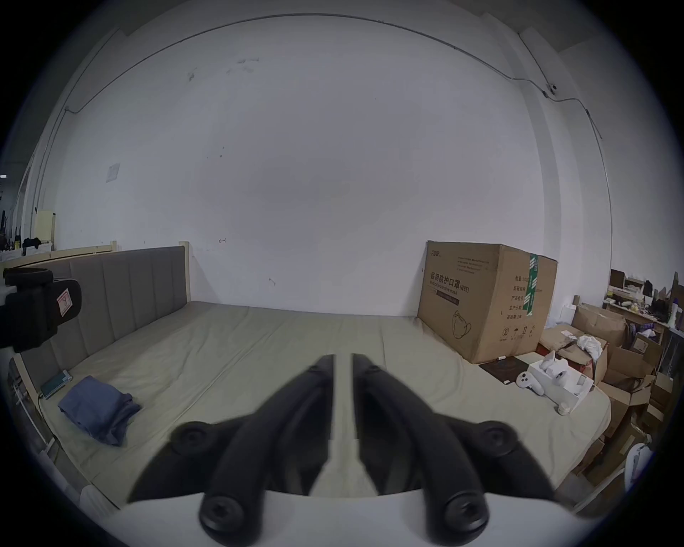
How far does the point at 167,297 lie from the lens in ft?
2.733

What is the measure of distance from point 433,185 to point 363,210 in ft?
1.652

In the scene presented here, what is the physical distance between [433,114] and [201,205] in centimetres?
166.2

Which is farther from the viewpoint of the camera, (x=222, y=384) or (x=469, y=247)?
(x=469, y=247)

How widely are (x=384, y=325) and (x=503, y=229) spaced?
3.941ft

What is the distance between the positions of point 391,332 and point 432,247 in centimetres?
57.0

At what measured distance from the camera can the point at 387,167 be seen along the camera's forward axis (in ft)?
3.569

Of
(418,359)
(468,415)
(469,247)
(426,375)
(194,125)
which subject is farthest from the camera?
(194,125)

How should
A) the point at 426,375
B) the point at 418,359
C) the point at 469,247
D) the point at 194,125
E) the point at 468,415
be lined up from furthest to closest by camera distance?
the point at 194,125, the point at 469,247, the point at 418,359, the point at 426,375, the point at 468,415

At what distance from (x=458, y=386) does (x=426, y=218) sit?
0.966 m

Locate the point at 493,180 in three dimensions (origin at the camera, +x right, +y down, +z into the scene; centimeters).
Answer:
(113.8, -70.4, 113.7)

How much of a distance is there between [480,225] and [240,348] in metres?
1.591

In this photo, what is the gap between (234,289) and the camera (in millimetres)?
1122

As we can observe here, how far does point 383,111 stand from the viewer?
3.335 feet

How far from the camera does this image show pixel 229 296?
112.4cm

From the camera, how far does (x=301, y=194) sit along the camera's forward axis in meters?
1.076

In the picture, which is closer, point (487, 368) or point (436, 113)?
point (487, 368)

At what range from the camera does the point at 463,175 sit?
1122 mm

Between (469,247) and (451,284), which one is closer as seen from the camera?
(469,247)

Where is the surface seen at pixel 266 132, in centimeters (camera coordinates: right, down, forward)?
(-46.0, -86.4, 98.7)

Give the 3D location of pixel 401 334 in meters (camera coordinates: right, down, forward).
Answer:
(0.297, 0.301, 0.951)

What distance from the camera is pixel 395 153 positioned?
1074 mm

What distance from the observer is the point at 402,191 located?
3.674 feet
